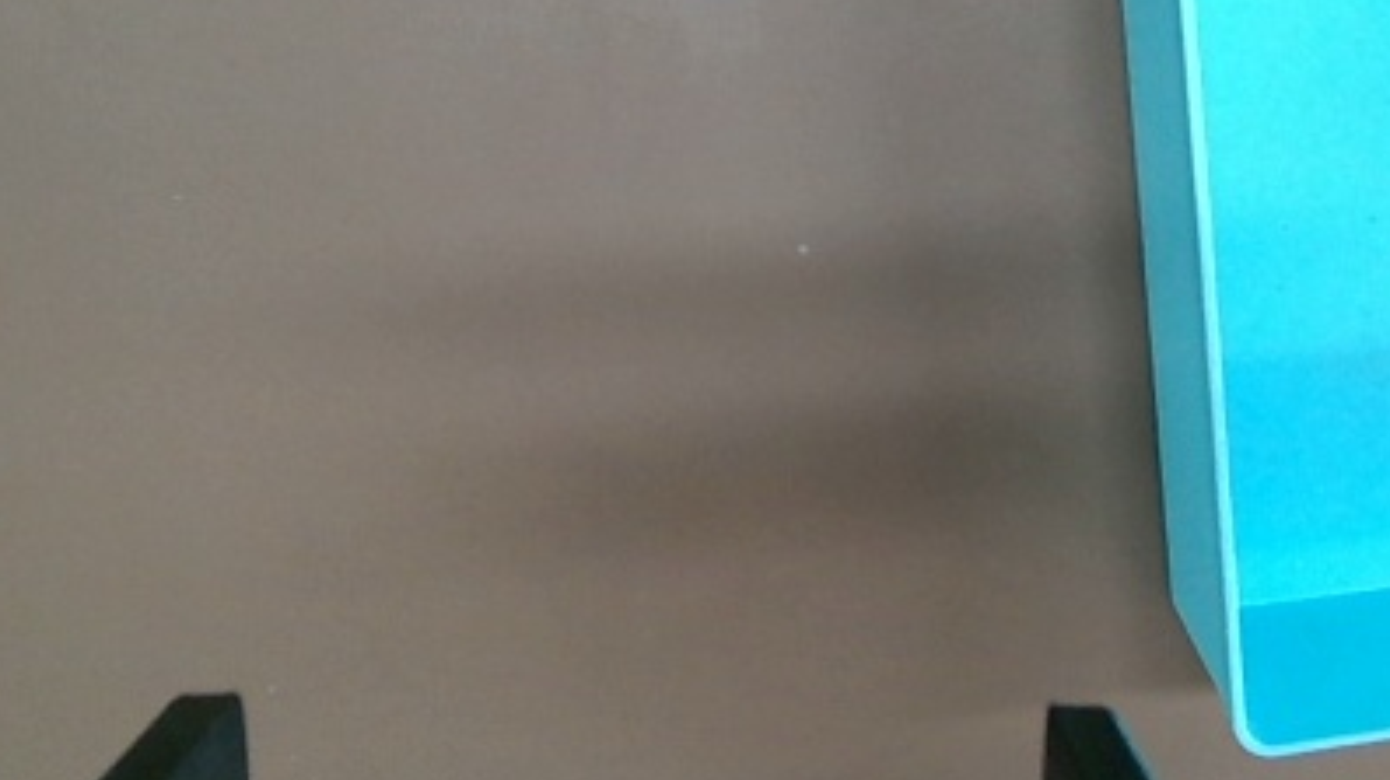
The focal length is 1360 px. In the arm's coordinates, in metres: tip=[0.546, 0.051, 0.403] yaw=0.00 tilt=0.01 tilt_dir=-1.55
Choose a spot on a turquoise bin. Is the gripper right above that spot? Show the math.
Turquoise bin: at (1160, 313)
Where the gripper would land: (711, 267)
Offset right in the picture ~ 0.182 m
Offset up in the picture ~ -0.018 m
Picture right, in the arm's axes = (cos(yaw), sin(yaw)) = (cos(0.00), sin(0.00)) = (1.000, 0.000)
Picture up, in the arm's axes = (-sin(yaw), cos(yaw)) = (0.000, 1.000)
Move = offset right * picture right + offset up * picture up = 0.182 * (1.000, 0.000) + (-0.018) * (0.000, 1.000) = (0.182, -0.018) m
Goal = tip + move = (0.546, 0.051) + (0.182, -0.018) = (0.728, 0.033) m
Distance to move = sqrt(0.182**2 + (-0.018)**2) = 0.183 m
Lined up (within 0.02 m)? 0.183 >= 0.02, so no
